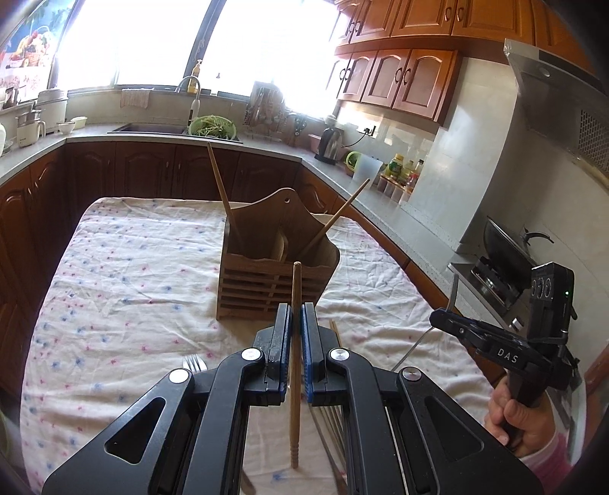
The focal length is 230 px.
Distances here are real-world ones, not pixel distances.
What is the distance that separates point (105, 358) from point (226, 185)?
3.904 ft

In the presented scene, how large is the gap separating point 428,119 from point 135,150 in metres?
1.438

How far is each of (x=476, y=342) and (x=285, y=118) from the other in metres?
1.688

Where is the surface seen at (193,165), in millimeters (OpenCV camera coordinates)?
(-535, -454, 1122)

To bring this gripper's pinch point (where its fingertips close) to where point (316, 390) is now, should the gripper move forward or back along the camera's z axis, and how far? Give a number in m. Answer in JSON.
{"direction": "back", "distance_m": 0.066}

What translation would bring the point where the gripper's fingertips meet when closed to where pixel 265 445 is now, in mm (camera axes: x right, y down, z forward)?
(-29, 176, 57)

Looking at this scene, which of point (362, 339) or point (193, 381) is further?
point (362, 339)

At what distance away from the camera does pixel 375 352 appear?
34.6 cm

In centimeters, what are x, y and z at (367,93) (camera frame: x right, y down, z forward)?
(45.5, -96.2, 115.7)

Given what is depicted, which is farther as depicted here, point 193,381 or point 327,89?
point 327,89

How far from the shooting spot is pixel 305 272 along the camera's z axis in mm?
298

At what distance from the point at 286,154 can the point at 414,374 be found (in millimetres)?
1360

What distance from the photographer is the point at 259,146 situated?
1.287 meters

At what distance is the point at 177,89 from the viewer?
3.934ft

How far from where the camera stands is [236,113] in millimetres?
1475

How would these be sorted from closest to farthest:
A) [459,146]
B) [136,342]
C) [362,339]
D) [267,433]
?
[267,433], [136,342], [362,339], [459,146]

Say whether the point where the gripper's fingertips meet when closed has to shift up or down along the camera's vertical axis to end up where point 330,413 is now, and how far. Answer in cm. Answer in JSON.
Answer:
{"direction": "down", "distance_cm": 17.0}

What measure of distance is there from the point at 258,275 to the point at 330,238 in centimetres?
39.0

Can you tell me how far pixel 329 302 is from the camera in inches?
16.44

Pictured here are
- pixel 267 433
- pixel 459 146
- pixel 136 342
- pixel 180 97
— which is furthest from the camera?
pixel 180 97

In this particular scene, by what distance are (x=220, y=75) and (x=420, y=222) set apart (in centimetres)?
166.3

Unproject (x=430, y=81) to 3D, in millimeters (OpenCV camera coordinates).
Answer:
(655, -801, 757)

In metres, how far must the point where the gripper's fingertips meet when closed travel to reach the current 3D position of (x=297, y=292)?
0.011

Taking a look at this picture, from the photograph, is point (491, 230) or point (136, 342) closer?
point (136, 342)

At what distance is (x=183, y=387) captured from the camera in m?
0.060

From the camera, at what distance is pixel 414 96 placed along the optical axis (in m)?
0.864

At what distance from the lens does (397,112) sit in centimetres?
103.9
